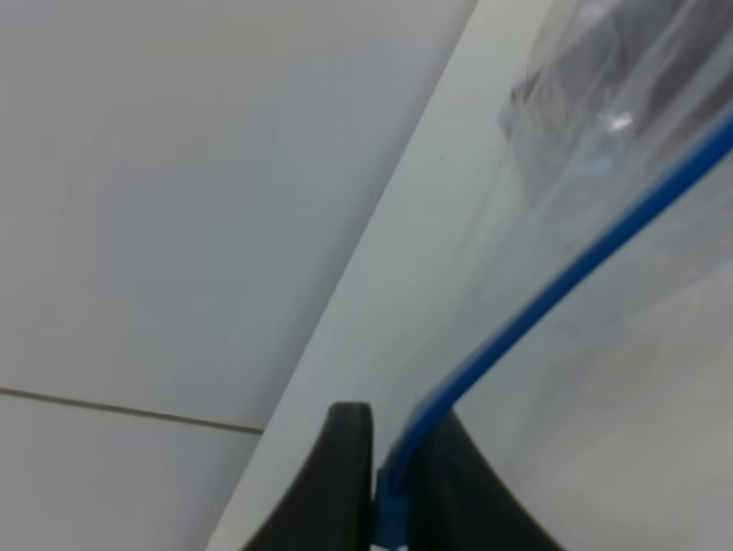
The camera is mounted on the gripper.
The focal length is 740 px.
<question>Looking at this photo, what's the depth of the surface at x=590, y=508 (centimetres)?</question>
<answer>~21.2 centimetres.</answer>
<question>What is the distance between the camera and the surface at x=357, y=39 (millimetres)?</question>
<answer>~314 millimetres.</answer>
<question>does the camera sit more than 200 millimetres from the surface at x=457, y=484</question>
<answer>No.</answer>
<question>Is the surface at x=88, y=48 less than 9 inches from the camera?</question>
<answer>No.</answer>
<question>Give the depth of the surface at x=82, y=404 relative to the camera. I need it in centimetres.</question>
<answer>~32.1 centimetres.</answer>
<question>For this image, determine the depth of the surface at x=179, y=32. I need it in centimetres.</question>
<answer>~29.8 centimetres.</answer>
